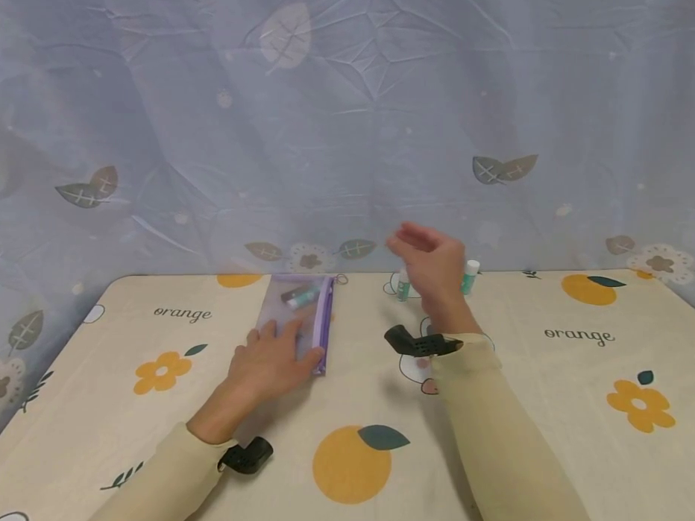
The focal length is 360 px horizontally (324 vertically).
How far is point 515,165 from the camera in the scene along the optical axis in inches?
21.63

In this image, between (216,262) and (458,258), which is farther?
(216,262)

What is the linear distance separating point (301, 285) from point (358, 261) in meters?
0.125

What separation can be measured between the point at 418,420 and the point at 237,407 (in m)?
0.227

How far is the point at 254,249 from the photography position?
63.8 centimetres

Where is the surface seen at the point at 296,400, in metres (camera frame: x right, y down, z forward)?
(-0.066, 0.200, 0.459)

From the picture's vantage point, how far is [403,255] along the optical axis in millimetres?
458

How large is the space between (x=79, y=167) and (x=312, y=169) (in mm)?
335

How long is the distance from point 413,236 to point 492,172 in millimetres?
181

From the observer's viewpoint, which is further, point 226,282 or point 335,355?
point 226,282

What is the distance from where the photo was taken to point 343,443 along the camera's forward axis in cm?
41.6

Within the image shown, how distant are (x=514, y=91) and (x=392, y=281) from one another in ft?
1.187

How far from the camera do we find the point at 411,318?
0.590 m

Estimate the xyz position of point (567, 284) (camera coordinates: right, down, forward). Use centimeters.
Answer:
(39.6, 4.9, 69.1)

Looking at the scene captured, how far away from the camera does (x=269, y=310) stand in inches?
22.74

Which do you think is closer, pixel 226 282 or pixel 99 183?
pixel 99 183

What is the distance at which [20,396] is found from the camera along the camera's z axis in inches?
18.56

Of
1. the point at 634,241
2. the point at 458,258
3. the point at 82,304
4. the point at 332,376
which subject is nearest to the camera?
the point at 458,258

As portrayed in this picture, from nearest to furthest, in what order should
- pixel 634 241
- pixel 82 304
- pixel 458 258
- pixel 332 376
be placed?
pixel 458 258 < pixel 332 376 < pixel 82 304 < pixel 634 241

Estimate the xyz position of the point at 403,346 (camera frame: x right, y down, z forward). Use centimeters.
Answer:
(6.0, 10.5, 40.2)

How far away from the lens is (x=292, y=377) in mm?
400

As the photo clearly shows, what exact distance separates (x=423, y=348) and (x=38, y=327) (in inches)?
21.72

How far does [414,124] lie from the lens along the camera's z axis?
1.661 ft
